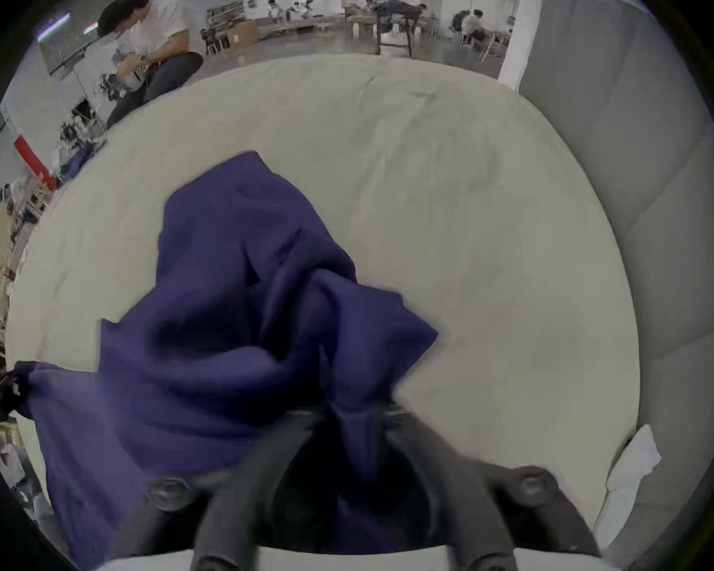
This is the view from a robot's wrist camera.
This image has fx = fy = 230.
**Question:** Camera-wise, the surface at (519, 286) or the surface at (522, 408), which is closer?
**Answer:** The surface at (522, 408).

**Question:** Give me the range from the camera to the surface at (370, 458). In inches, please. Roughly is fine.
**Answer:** 3 in.

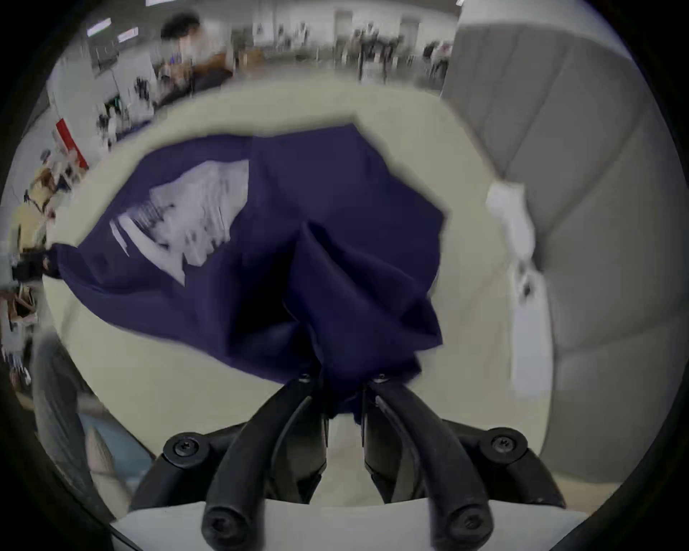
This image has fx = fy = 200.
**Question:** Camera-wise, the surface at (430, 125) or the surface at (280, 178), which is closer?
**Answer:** The surface at (280, 178).

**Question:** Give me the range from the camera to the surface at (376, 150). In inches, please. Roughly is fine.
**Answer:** 10 in.

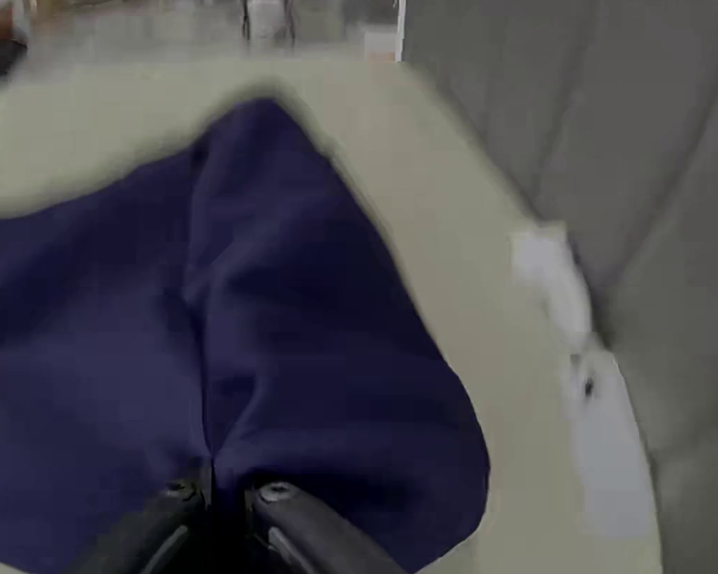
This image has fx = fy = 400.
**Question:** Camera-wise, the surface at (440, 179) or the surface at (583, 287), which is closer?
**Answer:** The surface at (583, 287).

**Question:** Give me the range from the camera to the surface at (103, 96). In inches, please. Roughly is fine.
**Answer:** 23 in.

